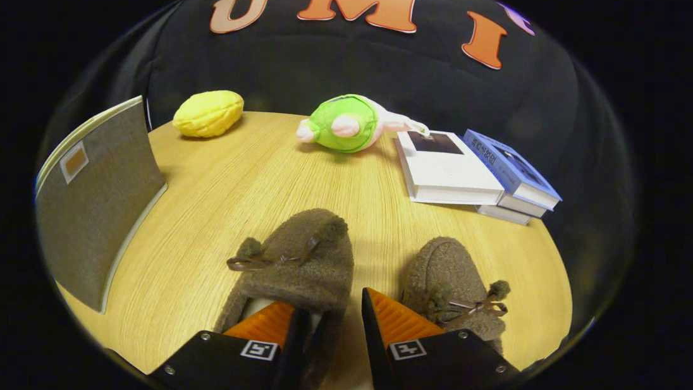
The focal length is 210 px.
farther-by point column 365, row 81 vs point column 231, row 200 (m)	0.270
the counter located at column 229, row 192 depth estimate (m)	0.261
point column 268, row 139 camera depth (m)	0.400
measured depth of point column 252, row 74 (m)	0.522
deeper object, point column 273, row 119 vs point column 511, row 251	point column 273, row 119
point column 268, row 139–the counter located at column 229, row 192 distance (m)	0.190
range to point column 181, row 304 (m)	0.122
